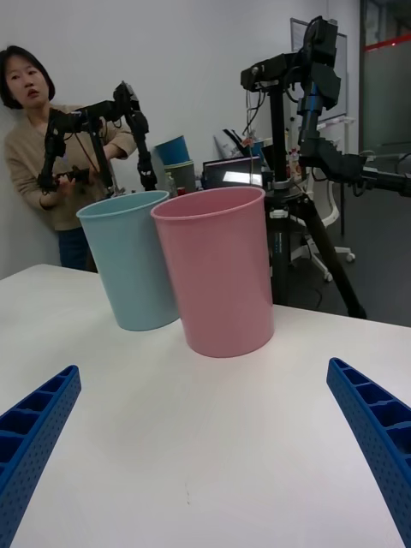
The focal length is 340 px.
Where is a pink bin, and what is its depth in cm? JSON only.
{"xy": [217, 258], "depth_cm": 42.8}
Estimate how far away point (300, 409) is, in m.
0.384
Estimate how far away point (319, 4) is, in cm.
368.4
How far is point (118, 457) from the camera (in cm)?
36.9
